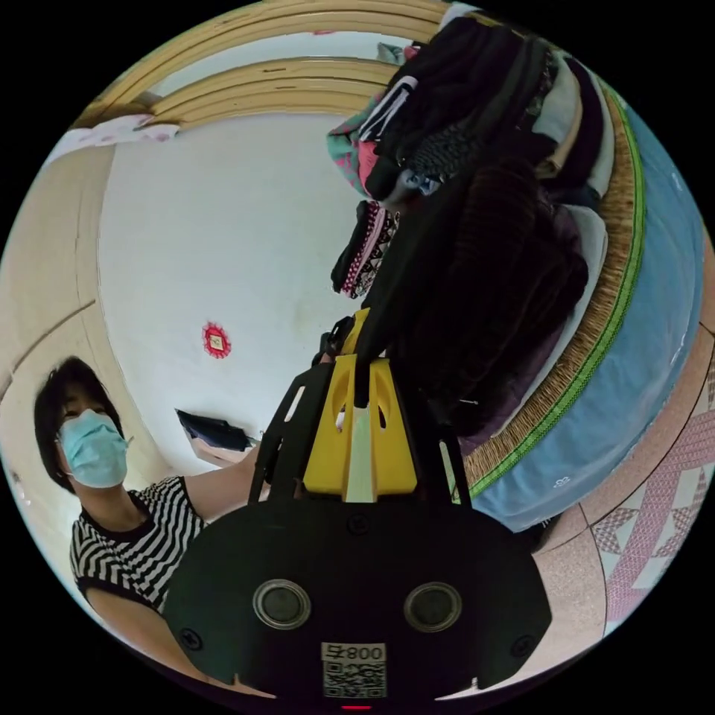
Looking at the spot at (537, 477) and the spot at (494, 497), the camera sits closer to the spot at (537, 477).
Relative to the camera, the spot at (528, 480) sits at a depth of 22 cm.
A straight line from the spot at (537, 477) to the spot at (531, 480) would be 1 cm long.
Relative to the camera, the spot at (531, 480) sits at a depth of 21 cm.
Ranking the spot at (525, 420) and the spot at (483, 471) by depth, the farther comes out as the spot at (483, 471).
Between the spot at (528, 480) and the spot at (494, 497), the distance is 7 cm.
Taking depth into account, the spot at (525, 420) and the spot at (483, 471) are 11 cm apart.
